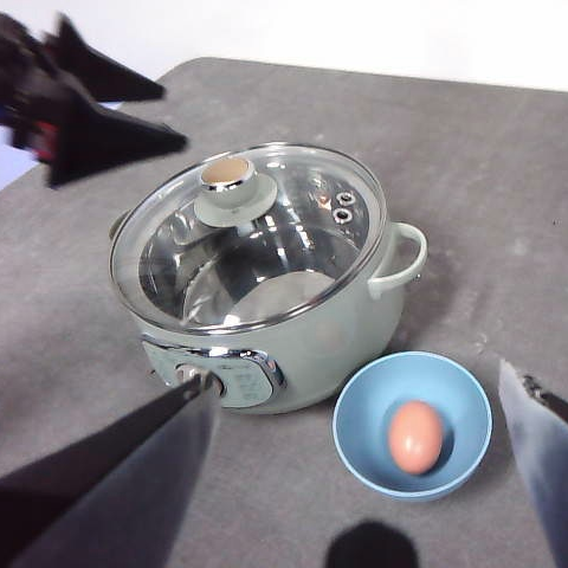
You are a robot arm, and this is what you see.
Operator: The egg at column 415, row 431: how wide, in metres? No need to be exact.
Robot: 0.04 metres
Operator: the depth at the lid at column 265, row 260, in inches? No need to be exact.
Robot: 22 inches
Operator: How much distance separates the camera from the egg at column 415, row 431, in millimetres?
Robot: 413 millimetres
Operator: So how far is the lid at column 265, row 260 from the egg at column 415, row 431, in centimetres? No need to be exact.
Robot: 24 centimetres
